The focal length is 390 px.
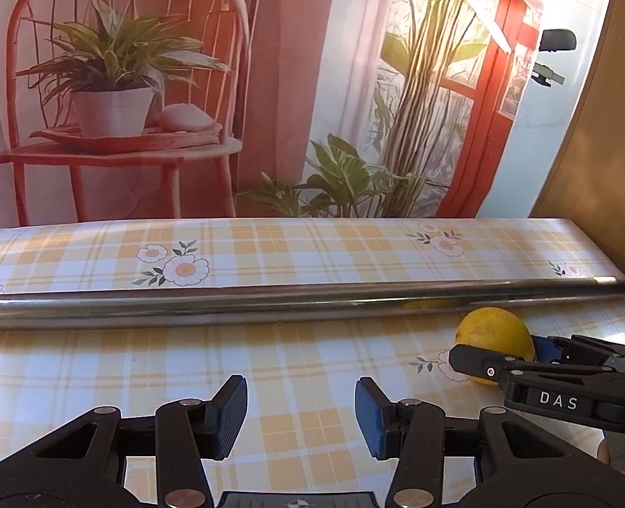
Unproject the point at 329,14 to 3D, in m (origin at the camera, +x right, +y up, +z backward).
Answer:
(0.031, 0.405, -0.565)

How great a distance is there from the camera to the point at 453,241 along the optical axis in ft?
1.524

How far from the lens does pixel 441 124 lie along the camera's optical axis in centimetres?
72.8

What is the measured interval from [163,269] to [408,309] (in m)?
0.223

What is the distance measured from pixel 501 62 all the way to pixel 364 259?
58.5 centimetres

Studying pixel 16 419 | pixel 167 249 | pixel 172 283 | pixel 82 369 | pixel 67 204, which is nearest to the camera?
pixel 16 419

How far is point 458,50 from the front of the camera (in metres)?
0.629

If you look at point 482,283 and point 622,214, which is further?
point 622,214

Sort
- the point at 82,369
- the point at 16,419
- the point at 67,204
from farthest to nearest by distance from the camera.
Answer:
the point at 67,204 → the point at 82,369 → the point at 16,419

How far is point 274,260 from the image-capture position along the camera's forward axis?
376 mm

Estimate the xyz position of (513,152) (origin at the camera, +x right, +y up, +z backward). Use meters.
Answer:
(0.542, 0.284, -0.926)

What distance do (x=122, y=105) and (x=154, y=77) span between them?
0.270 feet

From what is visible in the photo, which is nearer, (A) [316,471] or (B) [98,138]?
(A) [316,471]

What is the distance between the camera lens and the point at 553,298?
1.206ft

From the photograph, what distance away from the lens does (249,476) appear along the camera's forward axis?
8.04 inches

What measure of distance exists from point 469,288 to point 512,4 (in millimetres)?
633

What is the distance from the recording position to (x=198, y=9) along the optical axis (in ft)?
1.724

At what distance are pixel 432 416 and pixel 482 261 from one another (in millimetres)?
388

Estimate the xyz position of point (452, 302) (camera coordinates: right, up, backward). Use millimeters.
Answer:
(126, -42, -332)

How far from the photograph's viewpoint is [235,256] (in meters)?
0.372

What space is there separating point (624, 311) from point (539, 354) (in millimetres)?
309

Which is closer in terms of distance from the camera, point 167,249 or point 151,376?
point 151,376

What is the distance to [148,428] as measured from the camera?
86 mm
